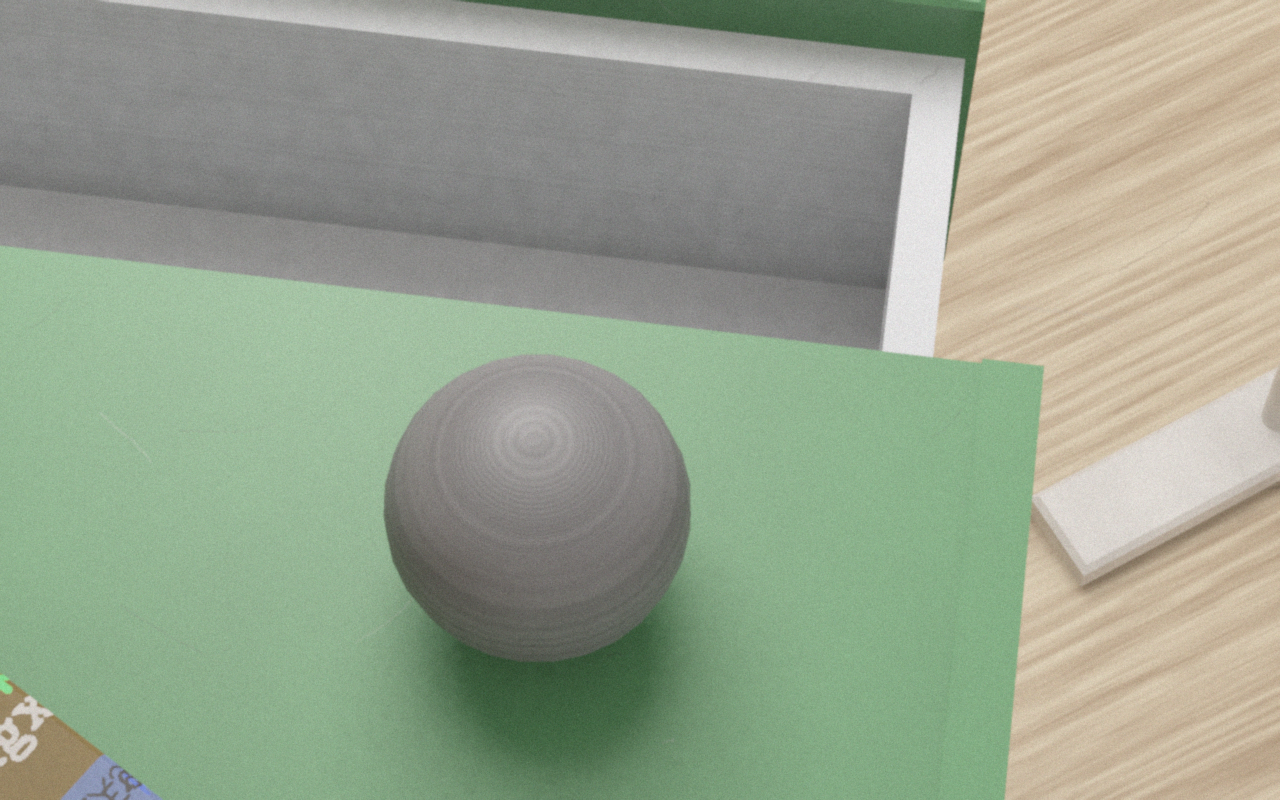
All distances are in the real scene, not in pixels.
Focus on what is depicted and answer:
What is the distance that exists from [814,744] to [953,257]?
0.611 meters

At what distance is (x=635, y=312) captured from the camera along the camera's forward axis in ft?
2.033

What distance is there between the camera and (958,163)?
1.953ft

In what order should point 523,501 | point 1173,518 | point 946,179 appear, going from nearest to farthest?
1. point 523,501
2. point 946,179
3. point 1173,518

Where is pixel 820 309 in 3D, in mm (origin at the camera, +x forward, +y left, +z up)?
(620, -33, 16)

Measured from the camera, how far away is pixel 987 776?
479 mm

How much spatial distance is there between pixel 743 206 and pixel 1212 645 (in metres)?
0.458

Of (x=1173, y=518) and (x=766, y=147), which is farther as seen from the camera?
(x=1173, y=518)

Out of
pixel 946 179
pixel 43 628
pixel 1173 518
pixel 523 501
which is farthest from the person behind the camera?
pixel 1173 518

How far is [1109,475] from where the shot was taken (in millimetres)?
1033

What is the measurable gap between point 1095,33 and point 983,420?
635 millimetres

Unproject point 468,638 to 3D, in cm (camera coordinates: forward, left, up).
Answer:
(46.8, 2.3, -3.3)

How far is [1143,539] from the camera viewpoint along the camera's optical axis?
1025 mm

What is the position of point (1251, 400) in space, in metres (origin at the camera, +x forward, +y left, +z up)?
(1.045, -0.187, 0.000)

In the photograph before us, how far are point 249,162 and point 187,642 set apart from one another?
14.5cm

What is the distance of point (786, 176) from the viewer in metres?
0.591

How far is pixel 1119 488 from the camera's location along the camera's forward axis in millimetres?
1031

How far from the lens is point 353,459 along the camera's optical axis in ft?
1.648

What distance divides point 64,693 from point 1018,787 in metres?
0.554

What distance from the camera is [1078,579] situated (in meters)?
1.026

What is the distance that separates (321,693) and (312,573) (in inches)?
0.74
